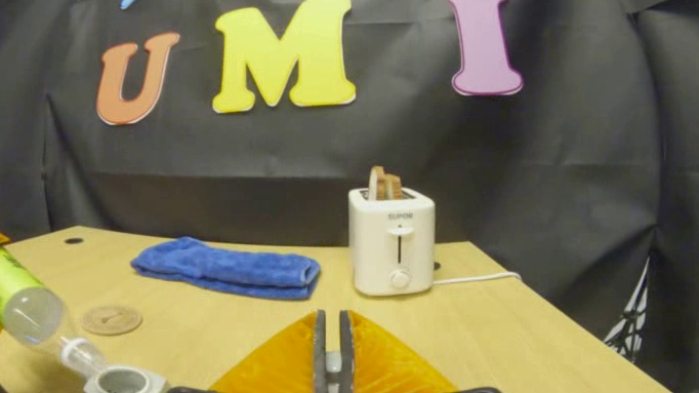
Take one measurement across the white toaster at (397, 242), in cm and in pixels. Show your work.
Actual size ≈ 12.8 cm
Edge pixels: (350, 242), (434, 242)
Size in pixels = 434 - 350 = 84 px
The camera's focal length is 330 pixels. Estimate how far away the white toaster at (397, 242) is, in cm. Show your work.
Depth = focal length * actual size / size in pixels = 330 * 12.8 / 84 = 50.3 cm
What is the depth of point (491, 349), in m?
0.289
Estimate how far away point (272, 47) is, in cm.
75.6
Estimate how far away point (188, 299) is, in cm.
44.8
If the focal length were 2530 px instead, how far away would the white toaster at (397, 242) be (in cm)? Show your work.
Depth = focal length * actual size / size in pixels = 2530 * 12.8 / 84 = 385.5 cm
